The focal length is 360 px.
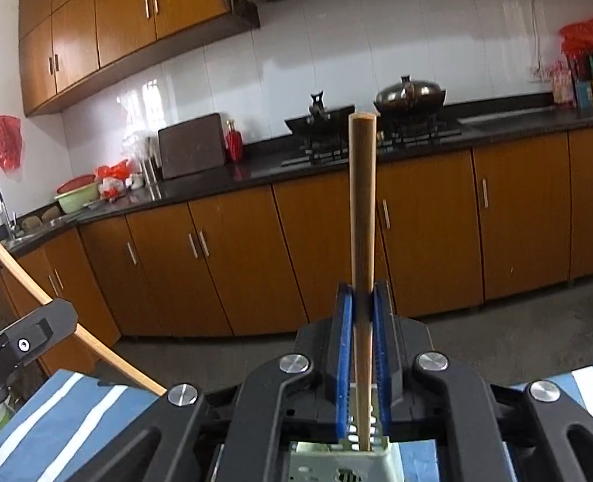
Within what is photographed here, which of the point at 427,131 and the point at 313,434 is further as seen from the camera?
the point at 427,131

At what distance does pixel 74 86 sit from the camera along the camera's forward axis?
1.68m

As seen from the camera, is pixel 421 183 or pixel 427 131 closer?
pixel 421 183

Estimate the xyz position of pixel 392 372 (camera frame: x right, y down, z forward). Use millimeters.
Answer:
(21, 32, 80)

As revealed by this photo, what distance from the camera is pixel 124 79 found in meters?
1.96

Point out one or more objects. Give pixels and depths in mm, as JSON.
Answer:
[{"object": "darker wooden handle", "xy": [362, 202], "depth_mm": 100}]

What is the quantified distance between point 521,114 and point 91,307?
2411mm

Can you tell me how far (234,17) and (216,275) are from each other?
1.17m

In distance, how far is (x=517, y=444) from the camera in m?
0.06

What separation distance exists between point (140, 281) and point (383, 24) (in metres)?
1.78

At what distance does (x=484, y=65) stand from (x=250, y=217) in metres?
1.37

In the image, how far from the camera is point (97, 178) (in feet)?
6.76

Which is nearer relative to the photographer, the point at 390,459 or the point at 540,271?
the point at 390,459

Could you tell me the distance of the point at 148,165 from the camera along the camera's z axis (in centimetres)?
200.6

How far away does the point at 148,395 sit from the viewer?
490mm

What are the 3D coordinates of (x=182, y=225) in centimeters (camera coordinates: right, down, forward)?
(-49.8, -5.8, 152.2)

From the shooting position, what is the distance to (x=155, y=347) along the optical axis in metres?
1.83

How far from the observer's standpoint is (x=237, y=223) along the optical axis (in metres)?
1.46
